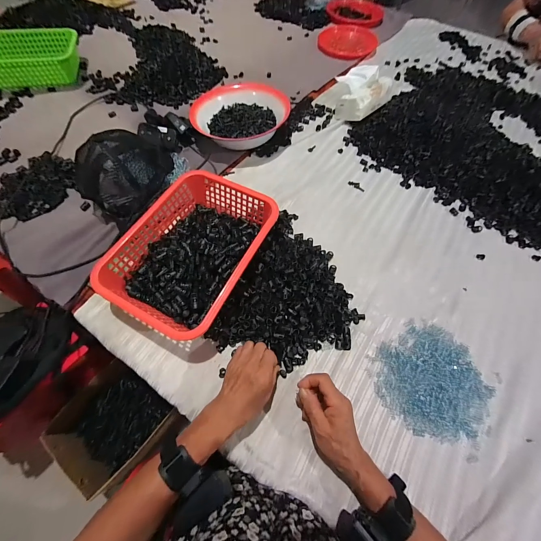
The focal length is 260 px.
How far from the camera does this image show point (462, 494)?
0.365m

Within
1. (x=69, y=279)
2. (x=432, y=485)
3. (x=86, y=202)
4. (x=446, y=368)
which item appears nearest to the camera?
(x=432, y=485)

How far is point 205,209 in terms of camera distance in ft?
1.827

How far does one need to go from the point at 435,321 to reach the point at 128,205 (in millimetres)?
637

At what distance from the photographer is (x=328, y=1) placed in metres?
1.132

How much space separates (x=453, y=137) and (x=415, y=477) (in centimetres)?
71.8

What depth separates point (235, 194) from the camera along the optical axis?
1.682 feet

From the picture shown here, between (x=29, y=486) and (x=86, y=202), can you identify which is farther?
(x=29, y=486)

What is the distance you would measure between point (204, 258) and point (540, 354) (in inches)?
24.51

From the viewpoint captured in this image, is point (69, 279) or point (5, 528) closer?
point (69, 279)

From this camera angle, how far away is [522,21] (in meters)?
0.946

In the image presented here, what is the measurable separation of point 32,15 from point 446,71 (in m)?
1.443

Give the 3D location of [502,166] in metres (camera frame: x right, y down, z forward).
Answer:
(0.524, -0.236, 0.578)

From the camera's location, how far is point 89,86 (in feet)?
2.576

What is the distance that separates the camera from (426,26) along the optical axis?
1048 millimetres

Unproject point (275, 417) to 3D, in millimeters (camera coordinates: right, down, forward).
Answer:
(8, 228, 396)

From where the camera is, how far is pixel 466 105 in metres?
0.763

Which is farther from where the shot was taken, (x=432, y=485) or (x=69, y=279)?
(x=69, y=279)

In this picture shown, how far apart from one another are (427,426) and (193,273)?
1.495ft

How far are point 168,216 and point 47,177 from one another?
0.331 meters

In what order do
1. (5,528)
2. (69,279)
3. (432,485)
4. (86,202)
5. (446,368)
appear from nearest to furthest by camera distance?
(432,485) < (446,368) < (69,279) < (86,202) < (5,528)

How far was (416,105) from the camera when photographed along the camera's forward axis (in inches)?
27.22

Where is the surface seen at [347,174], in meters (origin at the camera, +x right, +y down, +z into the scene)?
(0.193, -0.242, 0.643)
